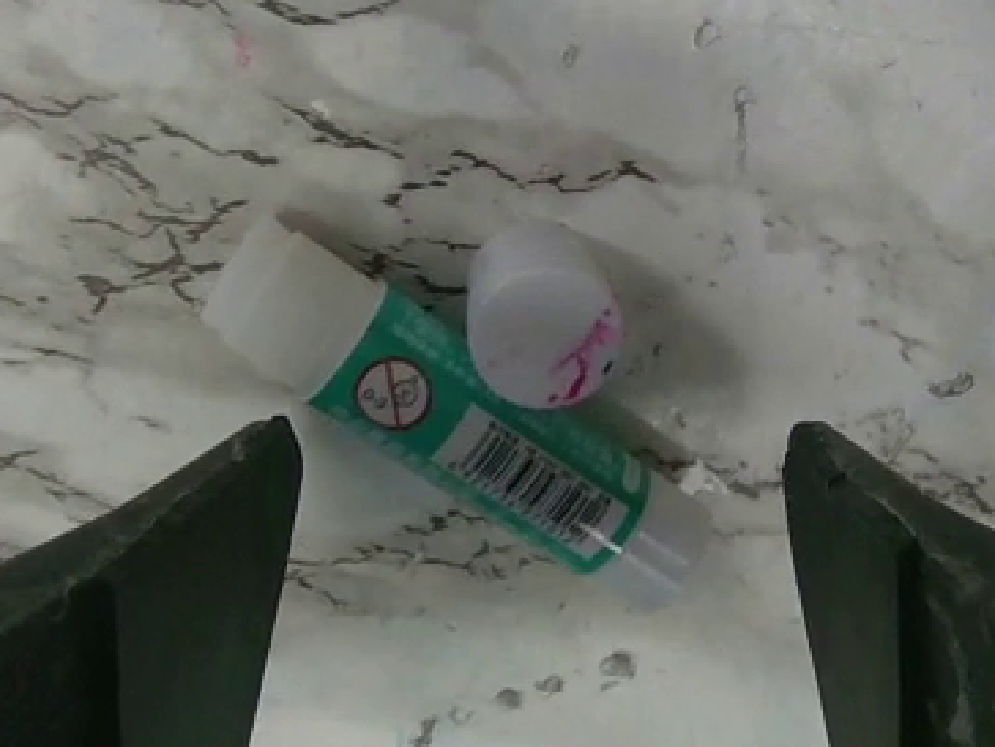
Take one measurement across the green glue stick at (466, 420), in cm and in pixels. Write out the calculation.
Actual size ≈ 8.1 cm
Edges: (228, 268), (693, 566)
Size in pixels = sqrt((693 - 228)^2 + (566 - 268)^2) = 552 px
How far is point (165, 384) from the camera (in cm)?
15.7
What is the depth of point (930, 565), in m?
0.09
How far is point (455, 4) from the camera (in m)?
0.14
